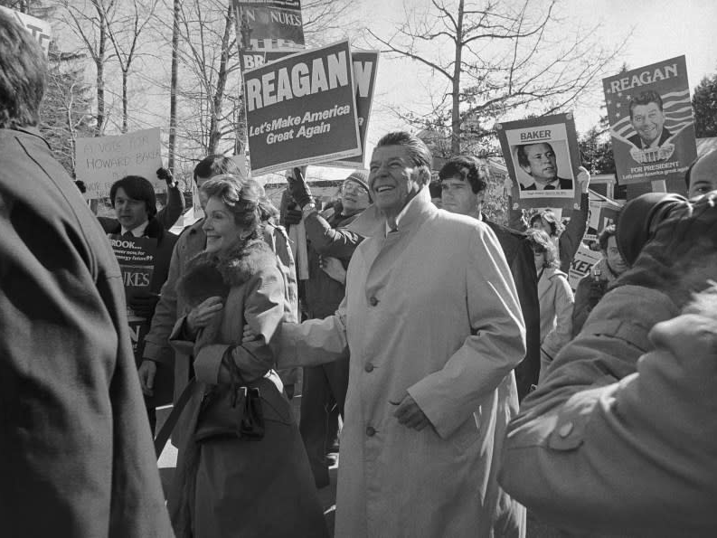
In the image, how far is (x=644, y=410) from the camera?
86 centimetres

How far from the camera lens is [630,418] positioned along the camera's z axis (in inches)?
34.8

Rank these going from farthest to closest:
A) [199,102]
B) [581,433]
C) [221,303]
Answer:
[199,102], [221,303], [581,433]

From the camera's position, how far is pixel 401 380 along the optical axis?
2.67 meters

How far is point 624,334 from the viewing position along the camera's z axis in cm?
103

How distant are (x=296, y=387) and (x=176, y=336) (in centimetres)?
438

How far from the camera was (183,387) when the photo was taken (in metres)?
3.27

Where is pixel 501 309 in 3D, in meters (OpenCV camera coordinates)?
(0.55, 0.16, 2.65)

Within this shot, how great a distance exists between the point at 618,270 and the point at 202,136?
14166mm

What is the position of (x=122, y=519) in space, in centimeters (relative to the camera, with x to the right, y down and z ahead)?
(-47, 50, 138)

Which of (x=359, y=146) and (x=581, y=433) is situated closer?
(x=581, y=433)

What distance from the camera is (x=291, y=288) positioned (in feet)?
11.8

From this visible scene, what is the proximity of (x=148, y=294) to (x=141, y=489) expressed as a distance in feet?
9.84

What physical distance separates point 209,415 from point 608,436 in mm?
2416

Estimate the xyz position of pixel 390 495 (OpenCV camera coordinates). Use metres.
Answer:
(0.12, 0.86, 2.61)

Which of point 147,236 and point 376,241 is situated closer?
point 376,241

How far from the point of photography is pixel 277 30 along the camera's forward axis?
7462mm

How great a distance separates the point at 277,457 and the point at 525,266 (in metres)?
2.03

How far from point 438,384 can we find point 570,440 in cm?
157

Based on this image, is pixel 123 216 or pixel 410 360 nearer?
pixel 410 360

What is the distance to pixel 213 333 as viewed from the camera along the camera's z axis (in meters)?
3.12

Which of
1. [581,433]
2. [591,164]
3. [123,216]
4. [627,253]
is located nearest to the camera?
[581,433]

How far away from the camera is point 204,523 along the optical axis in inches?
119
